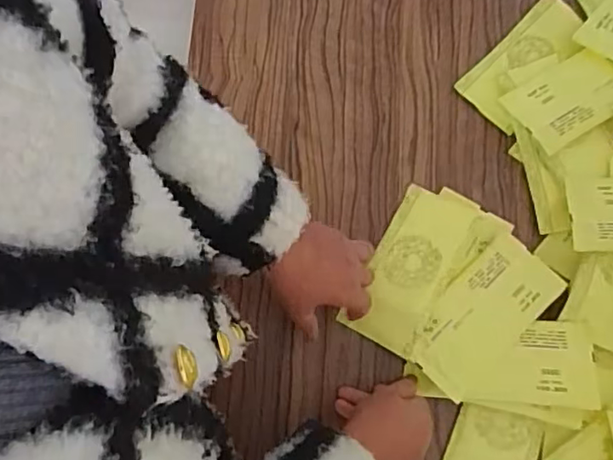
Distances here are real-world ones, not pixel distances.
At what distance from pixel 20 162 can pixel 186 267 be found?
142mm

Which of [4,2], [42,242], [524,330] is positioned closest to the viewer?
[4,2]

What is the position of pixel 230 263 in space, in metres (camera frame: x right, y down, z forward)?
(-0.064, 0.028, 0.461)

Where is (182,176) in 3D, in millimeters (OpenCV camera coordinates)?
(-91, -39, 400)

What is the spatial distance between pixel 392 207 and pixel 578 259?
20.1 centimetres

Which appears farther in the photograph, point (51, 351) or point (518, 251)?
point (518, 251)

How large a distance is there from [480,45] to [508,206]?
0.203 m

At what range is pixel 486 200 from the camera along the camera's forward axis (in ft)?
2.135

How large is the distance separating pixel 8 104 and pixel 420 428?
1.465 ft

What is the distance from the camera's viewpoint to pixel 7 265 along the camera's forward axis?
17.9 cm

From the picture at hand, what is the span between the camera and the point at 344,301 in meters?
0.543

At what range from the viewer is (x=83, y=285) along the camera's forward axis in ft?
0.696

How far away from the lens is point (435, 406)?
22.86 inches

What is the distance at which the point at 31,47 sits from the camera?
0.193 meters

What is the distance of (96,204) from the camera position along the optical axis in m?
0.229

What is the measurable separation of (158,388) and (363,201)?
429 mm

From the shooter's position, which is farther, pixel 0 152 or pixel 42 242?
pixel 42 242

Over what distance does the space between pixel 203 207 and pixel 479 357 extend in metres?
0.332

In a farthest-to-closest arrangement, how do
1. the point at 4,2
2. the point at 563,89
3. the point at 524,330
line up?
the point at 563,89, the point at 524,330, the point at 4,2

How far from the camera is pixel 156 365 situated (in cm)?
24.5

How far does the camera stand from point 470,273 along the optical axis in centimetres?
60.3

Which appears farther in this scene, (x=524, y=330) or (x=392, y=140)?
(x=392, y=140)

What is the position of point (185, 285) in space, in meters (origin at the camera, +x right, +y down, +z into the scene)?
(-0.069, 0.031, 0.311)
